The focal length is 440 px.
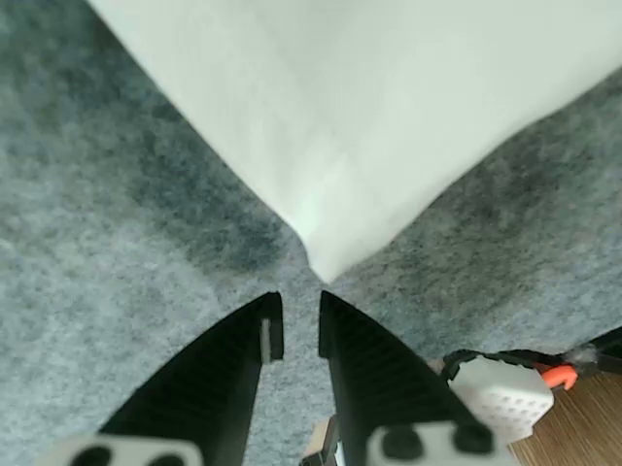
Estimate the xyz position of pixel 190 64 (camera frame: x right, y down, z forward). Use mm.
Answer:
(-19, -29, 78)

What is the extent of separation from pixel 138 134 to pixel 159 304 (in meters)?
0.05

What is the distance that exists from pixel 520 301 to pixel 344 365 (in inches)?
4.07

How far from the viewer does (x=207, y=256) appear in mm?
113

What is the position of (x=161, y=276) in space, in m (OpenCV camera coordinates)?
(-0.036, 0.012, 0.113)

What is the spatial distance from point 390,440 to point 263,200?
0.189ft

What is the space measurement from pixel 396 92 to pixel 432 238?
5.4 cm

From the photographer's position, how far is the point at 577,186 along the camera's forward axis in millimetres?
130

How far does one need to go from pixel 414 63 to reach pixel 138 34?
5.1cm

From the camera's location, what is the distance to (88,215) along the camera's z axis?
0.310ft

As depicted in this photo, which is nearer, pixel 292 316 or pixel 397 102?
pixel 397 102

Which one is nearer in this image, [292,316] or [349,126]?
[349,126]

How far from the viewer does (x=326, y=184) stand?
0.10 m

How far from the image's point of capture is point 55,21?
0.222ft

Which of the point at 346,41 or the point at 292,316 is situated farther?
the point at 292,316

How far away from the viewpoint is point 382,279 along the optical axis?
13.8 centimetres

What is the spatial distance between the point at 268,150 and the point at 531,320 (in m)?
0.14

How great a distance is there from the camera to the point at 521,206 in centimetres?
13.0

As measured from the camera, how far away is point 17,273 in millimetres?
100

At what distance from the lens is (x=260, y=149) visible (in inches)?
3.71

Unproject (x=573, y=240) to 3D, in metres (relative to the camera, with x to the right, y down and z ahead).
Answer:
(0.092, 0.003, 0.150)
